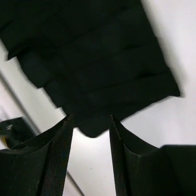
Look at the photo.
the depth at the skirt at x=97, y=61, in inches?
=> 9.6 inches.
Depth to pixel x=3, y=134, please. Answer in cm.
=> 40.0 centimetres.
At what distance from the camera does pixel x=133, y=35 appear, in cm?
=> 21.4 centimetres.
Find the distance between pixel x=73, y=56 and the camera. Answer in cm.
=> 24.7 centimetres.
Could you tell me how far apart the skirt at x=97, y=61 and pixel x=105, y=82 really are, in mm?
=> 37 millimetres.
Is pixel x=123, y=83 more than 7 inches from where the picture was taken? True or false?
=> True.
